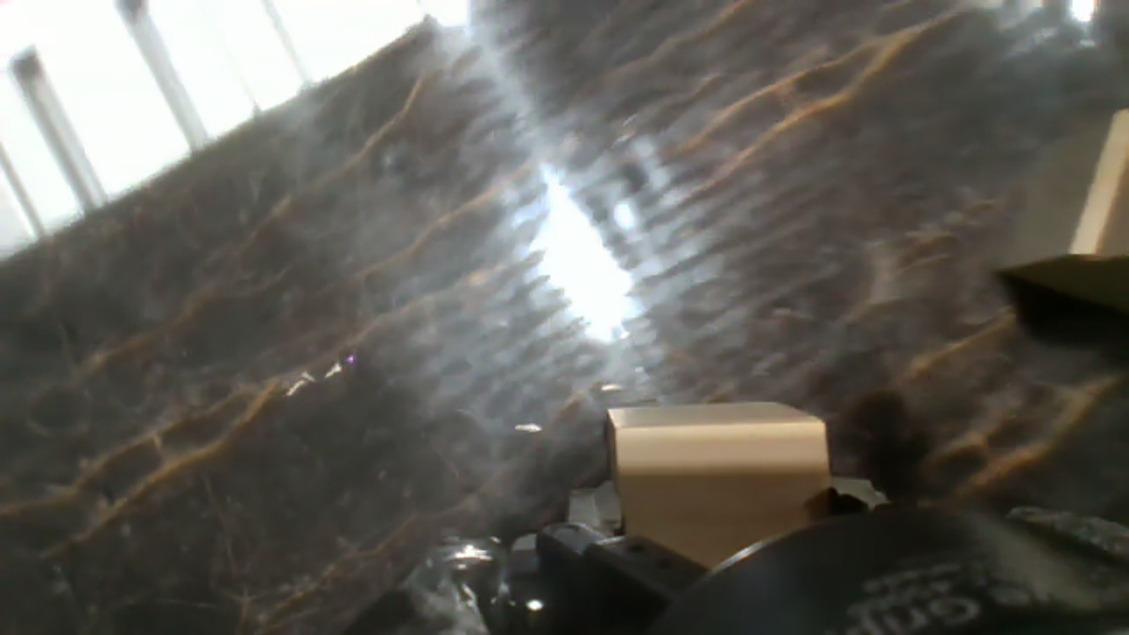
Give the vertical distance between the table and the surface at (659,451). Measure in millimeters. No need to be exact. 112
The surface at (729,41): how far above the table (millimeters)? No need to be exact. 0
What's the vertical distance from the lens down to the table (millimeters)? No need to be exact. 291
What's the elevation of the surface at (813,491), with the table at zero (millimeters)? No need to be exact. 112
